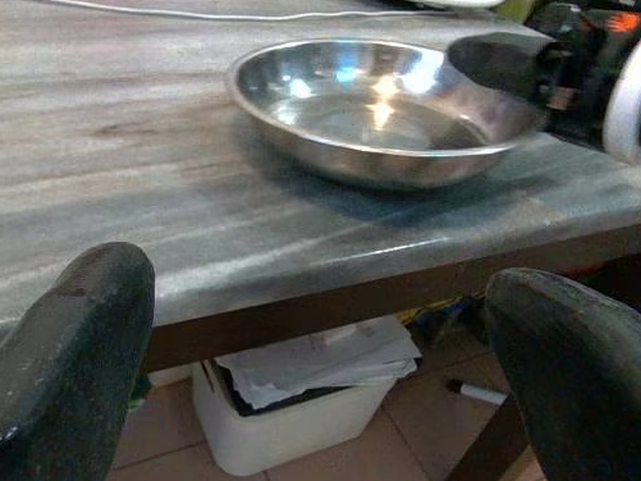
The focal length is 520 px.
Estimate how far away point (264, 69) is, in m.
0.286
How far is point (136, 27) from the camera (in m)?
0.383
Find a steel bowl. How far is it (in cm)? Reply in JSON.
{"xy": [372, 113], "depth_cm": 30.0}
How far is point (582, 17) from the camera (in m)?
0.234
